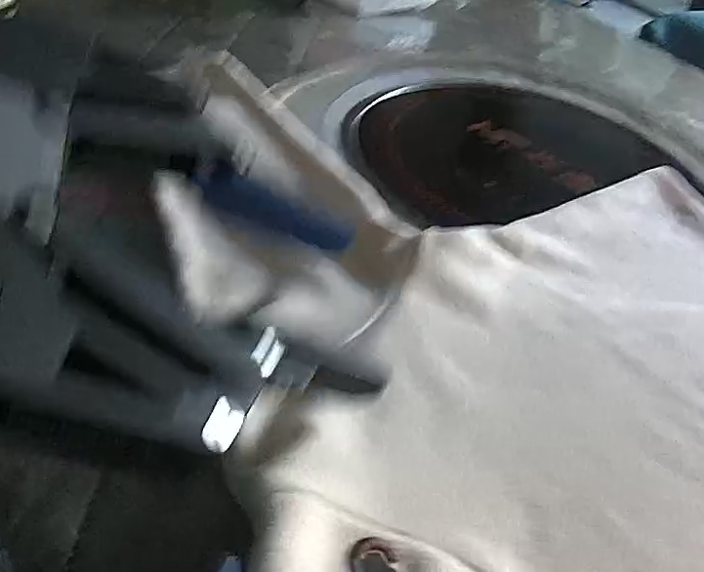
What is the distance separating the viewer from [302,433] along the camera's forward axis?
8.37 inches

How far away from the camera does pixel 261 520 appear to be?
0.190 metres

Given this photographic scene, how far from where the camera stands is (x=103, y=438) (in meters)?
0.142

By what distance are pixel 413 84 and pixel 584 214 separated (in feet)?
0.576

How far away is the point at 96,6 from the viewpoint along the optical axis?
567mm

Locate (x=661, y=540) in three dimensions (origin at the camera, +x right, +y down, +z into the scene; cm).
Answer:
(9.8, 7.6, 20.3)

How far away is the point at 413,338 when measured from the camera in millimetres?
257

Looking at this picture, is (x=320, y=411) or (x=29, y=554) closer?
(x=29, y=554)

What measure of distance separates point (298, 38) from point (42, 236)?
1.356 ft

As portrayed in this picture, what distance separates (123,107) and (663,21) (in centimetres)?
143.1

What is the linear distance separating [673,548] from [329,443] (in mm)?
114

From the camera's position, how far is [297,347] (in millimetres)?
194

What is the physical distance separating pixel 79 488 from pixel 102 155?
0.326 ft

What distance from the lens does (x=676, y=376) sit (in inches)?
10.71

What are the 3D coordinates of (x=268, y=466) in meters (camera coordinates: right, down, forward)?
(-0.024, 0.051, 0.200)

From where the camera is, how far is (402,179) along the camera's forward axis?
1.235ft

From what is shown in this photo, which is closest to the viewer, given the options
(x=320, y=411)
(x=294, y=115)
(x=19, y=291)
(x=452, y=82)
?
(x=19, y=291)

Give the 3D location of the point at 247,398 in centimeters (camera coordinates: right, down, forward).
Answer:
(-2.5, 2.7, 17.2)

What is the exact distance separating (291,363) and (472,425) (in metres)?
0.070

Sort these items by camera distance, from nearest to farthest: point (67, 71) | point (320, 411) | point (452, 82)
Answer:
1. point (67, 71)
2. point (320, 411)
3. point (452, 82)

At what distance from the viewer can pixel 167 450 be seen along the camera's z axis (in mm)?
150

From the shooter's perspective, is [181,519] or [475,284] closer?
[181,519]
